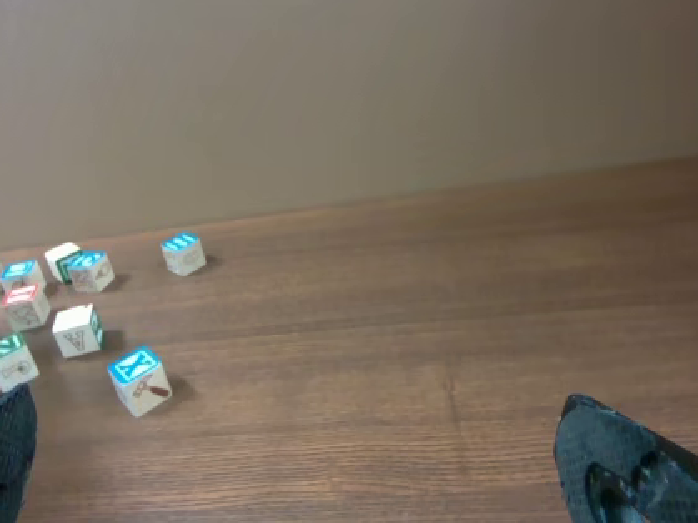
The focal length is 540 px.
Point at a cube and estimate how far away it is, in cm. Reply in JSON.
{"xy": [137, 372], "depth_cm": 36.2}
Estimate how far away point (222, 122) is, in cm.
59.9
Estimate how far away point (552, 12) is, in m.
0.539
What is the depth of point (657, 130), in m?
0.587
